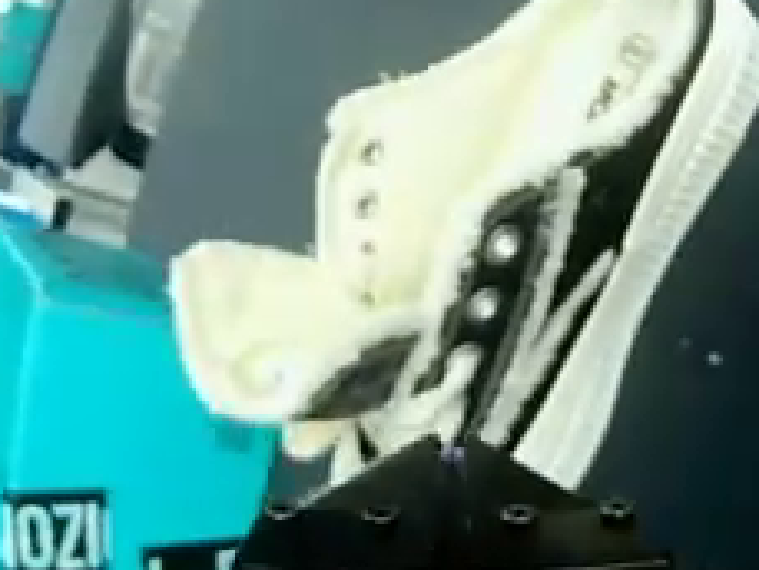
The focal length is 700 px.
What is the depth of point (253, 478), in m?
0.378
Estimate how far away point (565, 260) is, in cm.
19.3
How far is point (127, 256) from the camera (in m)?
0.582
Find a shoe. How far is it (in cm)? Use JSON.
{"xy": [512, 190], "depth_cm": 17.7}
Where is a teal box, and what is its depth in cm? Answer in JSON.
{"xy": [107, 492], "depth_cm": 31.9}
